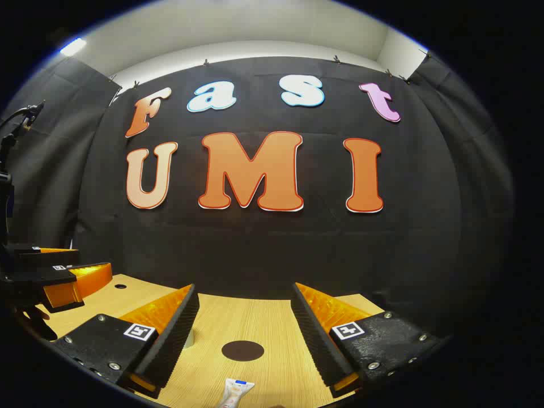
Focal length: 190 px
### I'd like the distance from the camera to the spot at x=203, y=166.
Roughly 63.9 cm.

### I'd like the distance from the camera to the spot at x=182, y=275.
Roughly 63.4 cm.

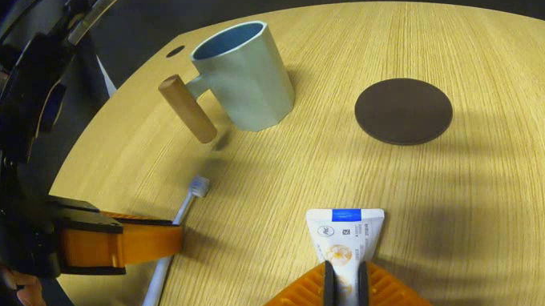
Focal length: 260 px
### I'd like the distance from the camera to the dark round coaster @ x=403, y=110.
Roughly 24.4 cm.

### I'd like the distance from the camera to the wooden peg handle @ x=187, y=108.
Roughly 24.6 cm.

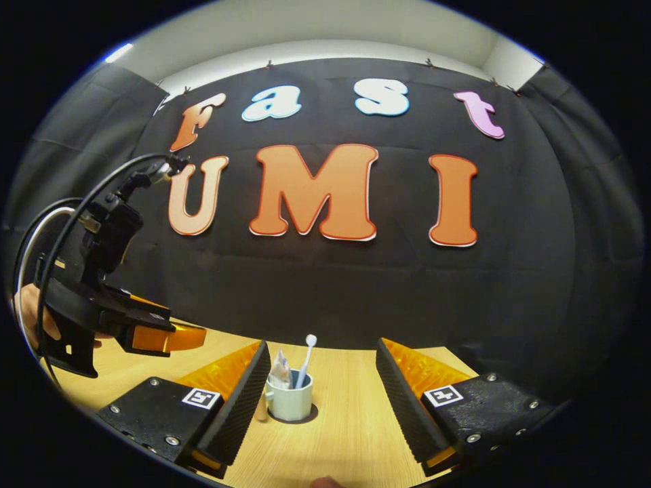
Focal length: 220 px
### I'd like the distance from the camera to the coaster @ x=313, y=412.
Roughly 30.6 cm.

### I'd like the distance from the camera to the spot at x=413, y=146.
Roughly 57.7 cm.

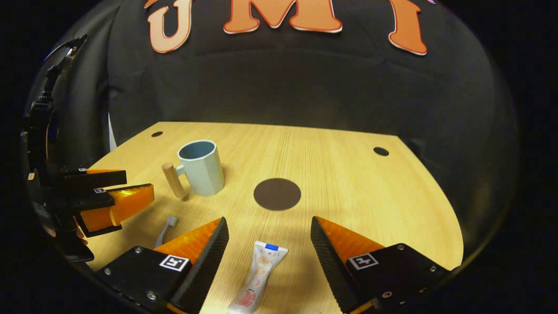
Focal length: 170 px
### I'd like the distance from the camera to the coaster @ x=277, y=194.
Roughly 35.0 cm.

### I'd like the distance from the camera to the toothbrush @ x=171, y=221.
Roughly 25.6 cm.

